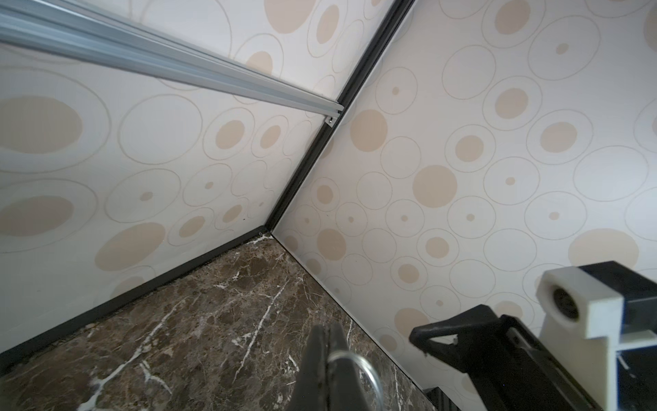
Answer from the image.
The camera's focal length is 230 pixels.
Please tell me the depth of pixel (109, 132) as seen from the camera. No need to be exact. Say it as you would aloud.
Answer:
twenty-five centimetres
Are the camera and pixel (322, 78) separated by more than 20 centimetres?
Answer:
yes
Compare pixel (471, 173) with pixel (462, 323): which one is closer to the camera?
Answer:
pixel (462, 323)
Tell me how far into the scene pixel (427, 78) sits, measured from the camera. No need to be exact. Say it as you would aloud.
Answer:
fifty-six centimetres
Estimate depth: pixel (75, 311). No need to be exact. Say it as you would aloud.
Answer:
thirty-eight centimetres
how far pixel (427, 78) from pixel (462, 323)
No need to be exact. Say it as you would aloud.
Answer:
fifty-four centimetres
